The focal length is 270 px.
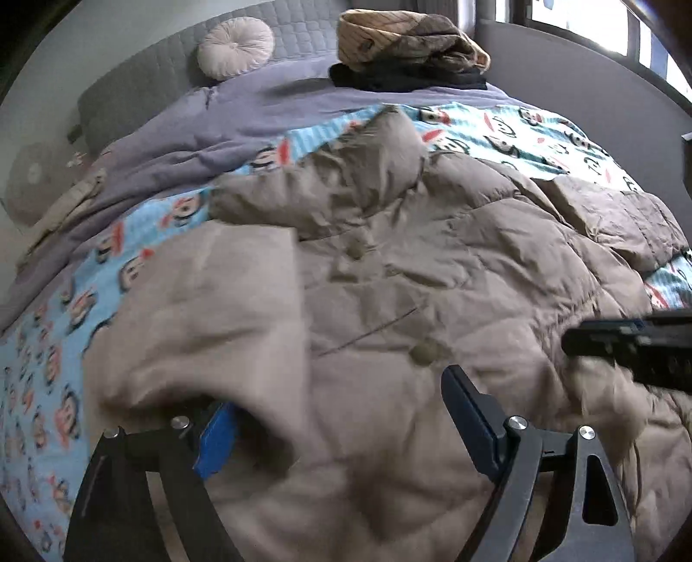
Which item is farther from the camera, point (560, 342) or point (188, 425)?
point (560, 342)

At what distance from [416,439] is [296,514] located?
0.081 metres

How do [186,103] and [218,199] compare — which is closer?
[218,199]

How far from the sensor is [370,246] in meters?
0.203

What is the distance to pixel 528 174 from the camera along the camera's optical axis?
11.66 inches

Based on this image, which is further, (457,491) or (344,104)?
(344,104)

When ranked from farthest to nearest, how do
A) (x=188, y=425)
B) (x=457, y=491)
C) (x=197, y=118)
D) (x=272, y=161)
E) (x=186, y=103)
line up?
1. (x=186, y=103)
2. (x=197, y=118)
3. (x=272, y=161)
4. (x=457, y=491)
5. (x=188, y=425)

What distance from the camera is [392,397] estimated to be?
0.444 ft

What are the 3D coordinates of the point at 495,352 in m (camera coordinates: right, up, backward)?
(0.091, -0.036, -0.144)

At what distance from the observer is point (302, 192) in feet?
0.701

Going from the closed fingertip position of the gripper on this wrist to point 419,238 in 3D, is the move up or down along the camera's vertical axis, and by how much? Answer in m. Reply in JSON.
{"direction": "up", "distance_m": 0.079}

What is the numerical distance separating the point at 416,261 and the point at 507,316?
0.078 metres

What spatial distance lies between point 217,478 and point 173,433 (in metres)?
0.088

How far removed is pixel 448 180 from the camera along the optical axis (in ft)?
0.740

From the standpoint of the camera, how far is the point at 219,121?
0.529 metres

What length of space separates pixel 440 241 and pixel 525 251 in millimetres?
76

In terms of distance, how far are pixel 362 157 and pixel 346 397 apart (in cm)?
20.4

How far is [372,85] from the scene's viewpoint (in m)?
0.495

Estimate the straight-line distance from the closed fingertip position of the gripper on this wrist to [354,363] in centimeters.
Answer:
2.2

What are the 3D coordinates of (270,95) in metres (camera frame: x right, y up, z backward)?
(-0.234, 0.592, -0.602)

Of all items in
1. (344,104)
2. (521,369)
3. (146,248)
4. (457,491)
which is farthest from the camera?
(344,104)

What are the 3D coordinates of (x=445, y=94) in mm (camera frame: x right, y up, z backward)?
(240, 496, -491)

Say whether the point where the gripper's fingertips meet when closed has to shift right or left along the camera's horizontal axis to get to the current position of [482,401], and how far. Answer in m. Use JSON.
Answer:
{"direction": "right", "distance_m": 0.048}

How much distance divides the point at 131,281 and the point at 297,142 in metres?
0.315

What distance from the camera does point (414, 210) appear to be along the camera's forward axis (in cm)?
22.3

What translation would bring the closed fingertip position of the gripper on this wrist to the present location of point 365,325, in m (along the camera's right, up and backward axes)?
(0.011, 0.015, -0.037)

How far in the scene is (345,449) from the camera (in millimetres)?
123
